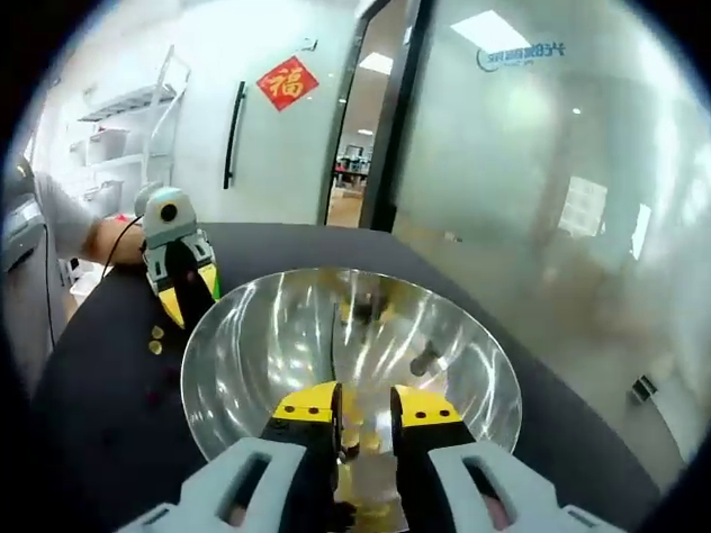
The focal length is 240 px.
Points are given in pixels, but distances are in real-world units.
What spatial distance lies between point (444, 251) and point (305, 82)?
157.5 cm

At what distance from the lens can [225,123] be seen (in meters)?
1.308

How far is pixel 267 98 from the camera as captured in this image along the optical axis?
4.228ft

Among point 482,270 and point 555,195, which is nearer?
point 555,195

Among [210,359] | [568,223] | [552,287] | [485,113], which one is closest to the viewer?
[210,359]

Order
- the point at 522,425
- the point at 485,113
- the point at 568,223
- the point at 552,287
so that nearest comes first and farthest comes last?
the point at 522,425 → the point at 568,223 → the point at 552,287 → the point at 485,113

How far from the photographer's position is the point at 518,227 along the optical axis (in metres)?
0.349

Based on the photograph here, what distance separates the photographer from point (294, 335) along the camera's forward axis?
0.189 metres

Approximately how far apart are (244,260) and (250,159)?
1420 millimetres

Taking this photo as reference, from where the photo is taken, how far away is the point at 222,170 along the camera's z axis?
1.454 meters

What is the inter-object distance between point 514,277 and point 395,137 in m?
0.567

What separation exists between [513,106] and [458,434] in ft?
1.703

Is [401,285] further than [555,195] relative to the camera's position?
No

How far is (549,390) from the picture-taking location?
202 millimetres

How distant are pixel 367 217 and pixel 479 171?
0.461 meters

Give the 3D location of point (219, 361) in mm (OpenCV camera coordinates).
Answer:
(-84, 57, 121)

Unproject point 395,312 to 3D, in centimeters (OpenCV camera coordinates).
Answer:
(3.4, 3.9, 20.0)

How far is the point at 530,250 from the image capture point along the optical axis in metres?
0.326

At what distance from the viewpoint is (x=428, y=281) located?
0.454 m

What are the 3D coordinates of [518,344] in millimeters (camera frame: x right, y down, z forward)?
(254, 122, 296)

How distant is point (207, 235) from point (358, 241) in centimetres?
37.7

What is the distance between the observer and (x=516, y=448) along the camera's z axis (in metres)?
0.136

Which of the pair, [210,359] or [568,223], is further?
[568,223]
